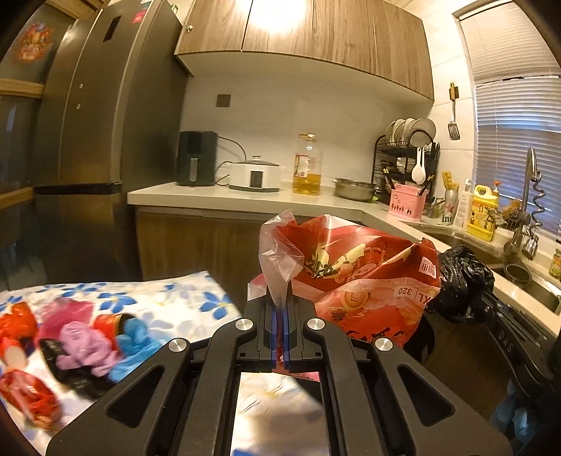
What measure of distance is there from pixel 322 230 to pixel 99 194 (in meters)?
0.891

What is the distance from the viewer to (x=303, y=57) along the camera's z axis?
32.92 inches

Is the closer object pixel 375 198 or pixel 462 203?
pixel 462 203

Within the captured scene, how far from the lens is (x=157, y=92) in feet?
2.597

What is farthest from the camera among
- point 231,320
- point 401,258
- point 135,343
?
point 231,320

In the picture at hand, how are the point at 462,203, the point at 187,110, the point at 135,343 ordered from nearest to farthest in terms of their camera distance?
the point at 135,343, the point at 462,203, the point at 187,110

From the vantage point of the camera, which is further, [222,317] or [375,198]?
[375,198]

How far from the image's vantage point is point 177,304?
410mm

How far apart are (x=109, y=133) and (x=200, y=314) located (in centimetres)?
72.9

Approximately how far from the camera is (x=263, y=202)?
0.813 m

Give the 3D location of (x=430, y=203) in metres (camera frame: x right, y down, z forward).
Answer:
(0.830, -0.141, 0.976)

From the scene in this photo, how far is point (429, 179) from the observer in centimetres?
69.0

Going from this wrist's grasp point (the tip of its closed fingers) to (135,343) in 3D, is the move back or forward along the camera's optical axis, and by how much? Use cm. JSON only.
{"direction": "forward", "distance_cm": 6.9}

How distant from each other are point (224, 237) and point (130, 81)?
0.780 metres

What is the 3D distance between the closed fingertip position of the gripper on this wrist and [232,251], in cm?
76.4

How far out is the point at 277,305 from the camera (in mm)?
94

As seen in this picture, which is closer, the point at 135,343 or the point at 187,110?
the point at 135,343

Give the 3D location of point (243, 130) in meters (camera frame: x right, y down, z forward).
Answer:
(-0.220, -0.618, 1.247)

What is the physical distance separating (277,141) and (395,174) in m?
0.765

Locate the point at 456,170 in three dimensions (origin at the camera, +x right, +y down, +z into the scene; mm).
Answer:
(945, -313, 835)

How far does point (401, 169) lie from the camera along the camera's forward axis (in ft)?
3.432

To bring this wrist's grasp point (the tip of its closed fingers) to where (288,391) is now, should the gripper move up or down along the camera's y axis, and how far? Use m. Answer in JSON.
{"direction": "down", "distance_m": 0.193}

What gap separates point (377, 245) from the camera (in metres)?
0.125

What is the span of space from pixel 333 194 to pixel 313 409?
1.256 m

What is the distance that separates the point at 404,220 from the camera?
2.455 feet

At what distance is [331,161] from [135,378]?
1.447 metres

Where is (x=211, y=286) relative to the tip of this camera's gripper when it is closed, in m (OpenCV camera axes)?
(-0.169, 0.107, 0.379)
